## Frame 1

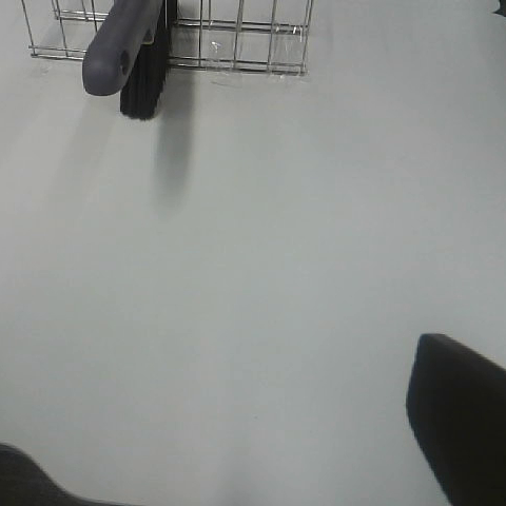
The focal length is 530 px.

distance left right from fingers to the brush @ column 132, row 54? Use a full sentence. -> The left-right offset of the brush @ column 132, row 54 with respect to the end effector is 4.2 centimetres to the left.
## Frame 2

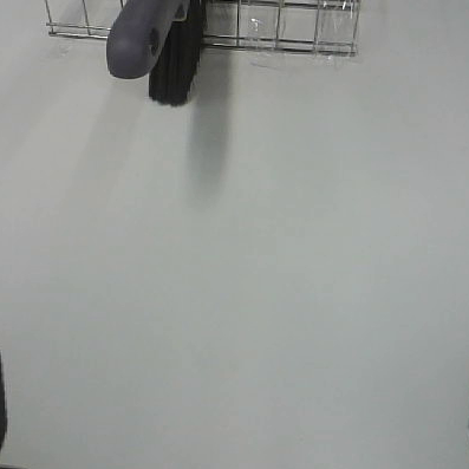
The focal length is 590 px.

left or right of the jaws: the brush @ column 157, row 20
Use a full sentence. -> Relative to my fingers, the brush @ column 157, row 20 is on my left.
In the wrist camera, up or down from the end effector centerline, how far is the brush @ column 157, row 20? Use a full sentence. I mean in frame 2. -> In the end effector frame, the vertical misalignment between the approach axis and the brush @ column 157, row 20 is 6.5 centimetres up.
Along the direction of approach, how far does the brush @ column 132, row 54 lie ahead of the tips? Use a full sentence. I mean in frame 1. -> Looking down the gripper's axis, the fingertips are behind the brush @ column 132, row 54 by 29.5 centimetres.
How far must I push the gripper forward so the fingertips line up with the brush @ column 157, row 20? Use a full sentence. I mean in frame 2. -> Depth-wise, along the approach, the brush @ column 157, row 20 lies in front of the fingers by 29.1 centimetres.
